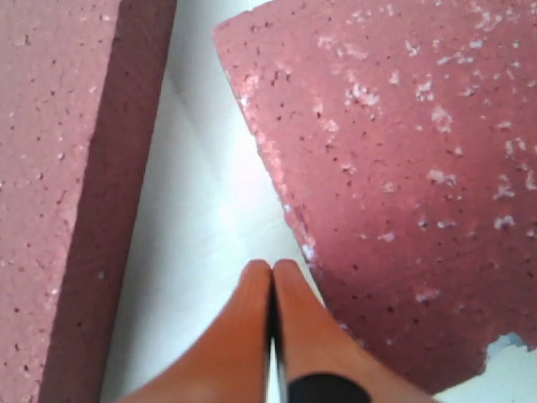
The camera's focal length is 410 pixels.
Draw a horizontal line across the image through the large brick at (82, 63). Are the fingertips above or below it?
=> below
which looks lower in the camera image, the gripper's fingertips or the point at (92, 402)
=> the point at (92, 402)
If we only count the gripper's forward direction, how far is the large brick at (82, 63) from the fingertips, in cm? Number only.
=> 2.4
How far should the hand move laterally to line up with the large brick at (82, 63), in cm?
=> left by 5.5
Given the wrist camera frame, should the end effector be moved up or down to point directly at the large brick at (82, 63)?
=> up
